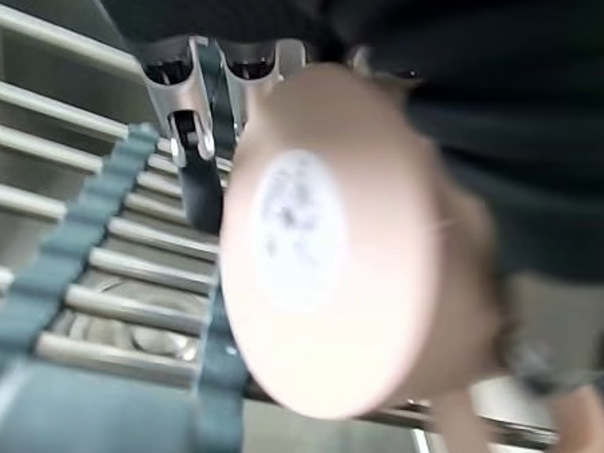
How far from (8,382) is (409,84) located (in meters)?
0.083

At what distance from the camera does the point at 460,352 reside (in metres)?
0.077

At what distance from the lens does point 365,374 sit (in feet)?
0.263

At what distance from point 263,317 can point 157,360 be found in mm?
38

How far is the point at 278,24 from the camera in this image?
0.080 metres

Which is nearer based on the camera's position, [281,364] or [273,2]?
[273,2]

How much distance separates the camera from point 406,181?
7.6 centimetres

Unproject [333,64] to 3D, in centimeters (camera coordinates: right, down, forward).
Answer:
(0.8, -3.8, 10.1)

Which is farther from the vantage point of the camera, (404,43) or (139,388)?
(139,388)

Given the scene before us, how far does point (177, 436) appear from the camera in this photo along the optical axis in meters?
0.081

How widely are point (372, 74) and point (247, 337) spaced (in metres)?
0.073

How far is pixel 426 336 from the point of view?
7.2 cm

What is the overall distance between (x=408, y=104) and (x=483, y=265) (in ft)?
0.098

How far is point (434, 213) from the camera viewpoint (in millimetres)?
71

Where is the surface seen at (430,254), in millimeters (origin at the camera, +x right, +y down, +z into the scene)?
(22, 5, 70)

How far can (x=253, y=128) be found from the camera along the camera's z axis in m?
0.122

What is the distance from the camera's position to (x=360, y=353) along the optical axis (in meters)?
0.081

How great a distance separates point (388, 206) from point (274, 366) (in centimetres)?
5.1

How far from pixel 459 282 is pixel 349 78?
49 mm

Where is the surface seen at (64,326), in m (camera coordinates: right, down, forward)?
(-0.068, 0.029, 0.124)
